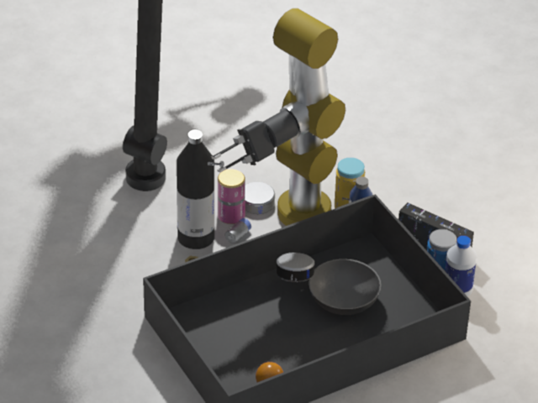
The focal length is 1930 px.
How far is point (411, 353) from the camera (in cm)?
422.4
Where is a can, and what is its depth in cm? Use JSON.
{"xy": [295, 267], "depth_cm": 431.2}
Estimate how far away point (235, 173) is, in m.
4.517
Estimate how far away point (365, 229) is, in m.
4.526
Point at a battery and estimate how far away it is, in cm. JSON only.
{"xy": [238, 230], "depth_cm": 450.5}
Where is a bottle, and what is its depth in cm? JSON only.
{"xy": [195, 194], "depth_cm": 438.4}
